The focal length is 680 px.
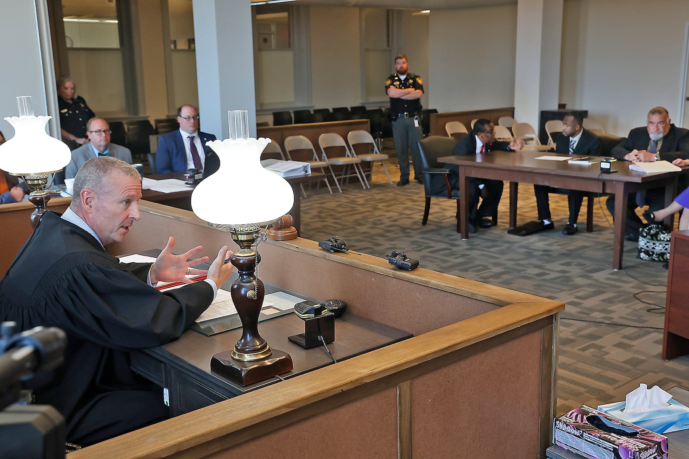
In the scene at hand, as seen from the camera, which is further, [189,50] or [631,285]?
[189,50]

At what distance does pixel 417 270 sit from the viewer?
2.51m

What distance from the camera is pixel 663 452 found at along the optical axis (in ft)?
6.49

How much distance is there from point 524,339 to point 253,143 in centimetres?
100

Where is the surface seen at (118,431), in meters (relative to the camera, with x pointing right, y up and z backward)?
(-0.72, -0.65, -2.16)

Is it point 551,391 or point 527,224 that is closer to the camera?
point 551,391

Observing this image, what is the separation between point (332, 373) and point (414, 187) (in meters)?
8.35

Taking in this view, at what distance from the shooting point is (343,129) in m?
10.3

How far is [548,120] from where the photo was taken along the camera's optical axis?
1184cm

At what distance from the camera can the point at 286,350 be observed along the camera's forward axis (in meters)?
2.17

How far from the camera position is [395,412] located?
1.74 meters

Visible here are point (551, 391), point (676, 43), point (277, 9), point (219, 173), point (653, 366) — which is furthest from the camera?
point (277, 9)

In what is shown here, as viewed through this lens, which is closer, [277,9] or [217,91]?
[217,91]

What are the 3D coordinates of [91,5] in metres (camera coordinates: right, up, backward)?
(-4.55, 4.02, -12.12)

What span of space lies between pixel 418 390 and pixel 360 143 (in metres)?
8.95

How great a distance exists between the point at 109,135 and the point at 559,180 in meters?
3.90

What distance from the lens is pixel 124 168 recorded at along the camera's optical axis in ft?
7.91

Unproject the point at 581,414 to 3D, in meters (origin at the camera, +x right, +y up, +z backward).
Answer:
(0.75, -0.58, -2.13)

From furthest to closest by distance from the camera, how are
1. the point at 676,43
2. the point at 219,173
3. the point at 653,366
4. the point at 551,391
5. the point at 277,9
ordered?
the point at 277,9
the point at 676,43
the point at 653,366
the point at 551,391
the point at 219,173

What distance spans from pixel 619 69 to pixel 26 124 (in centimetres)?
1191

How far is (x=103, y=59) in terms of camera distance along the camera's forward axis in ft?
40.6

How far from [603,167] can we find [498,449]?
411 cm

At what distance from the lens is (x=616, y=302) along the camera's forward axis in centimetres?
471
